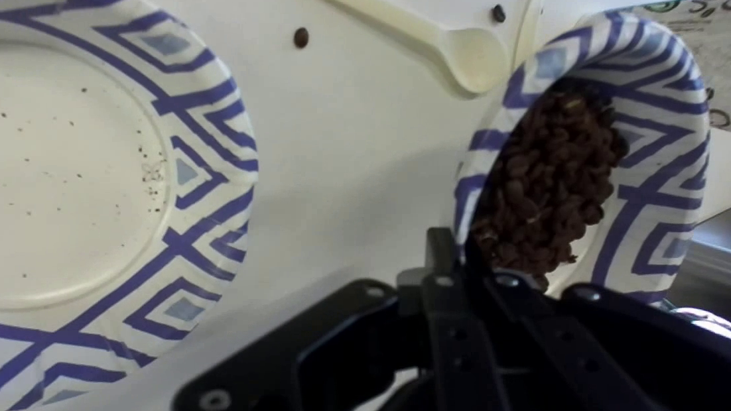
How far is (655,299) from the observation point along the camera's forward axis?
0.665 feet

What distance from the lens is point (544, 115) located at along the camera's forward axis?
0.176 m

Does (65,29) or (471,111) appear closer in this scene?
(65,29)

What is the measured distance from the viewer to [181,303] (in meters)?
0.194

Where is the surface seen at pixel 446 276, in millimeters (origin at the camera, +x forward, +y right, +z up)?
(129, 21, -19)

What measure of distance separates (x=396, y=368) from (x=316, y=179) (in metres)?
0.144

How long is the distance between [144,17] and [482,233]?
13.6 centimetres

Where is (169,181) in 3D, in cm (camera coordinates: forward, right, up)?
(20.6, -8.3, 1.0)

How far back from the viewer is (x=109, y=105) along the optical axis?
18.6 cm

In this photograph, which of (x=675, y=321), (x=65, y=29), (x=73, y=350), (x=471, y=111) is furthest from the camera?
(x=471, y=111)

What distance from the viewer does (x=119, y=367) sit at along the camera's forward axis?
0.594 ft

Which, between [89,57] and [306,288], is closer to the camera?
[89,57]

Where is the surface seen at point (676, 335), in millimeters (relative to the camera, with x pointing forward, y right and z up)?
(104, 66, -28)

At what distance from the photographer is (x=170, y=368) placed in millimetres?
235

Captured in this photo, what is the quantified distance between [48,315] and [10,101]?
81mm

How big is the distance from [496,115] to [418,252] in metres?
0.182

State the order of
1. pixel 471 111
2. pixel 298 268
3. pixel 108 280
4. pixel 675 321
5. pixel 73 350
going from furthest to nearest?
pixel 471 111 > pixel 298 268 > pixel 108 280 > pixel 73 350 > pixel 675 321

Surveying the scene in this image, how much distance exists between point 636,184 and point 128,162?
211mm

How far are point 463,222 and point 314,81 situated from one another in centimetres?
12.6

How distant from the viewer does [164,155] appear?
0.202 metres

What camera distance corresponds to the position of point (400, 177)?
0.942 ft

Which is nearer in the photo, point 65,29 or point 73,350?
point 65,29

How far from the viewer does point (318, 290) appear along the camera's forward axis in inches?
10.84
